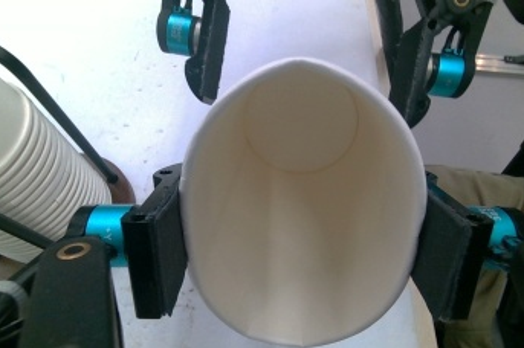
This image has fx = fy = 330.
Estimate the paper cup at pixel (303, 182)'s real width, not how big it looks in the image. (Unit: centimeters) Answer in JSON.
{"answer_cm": 6.3}

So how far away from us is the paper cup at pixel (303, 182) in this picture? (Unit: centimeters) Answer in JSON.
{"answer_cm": 14.9}

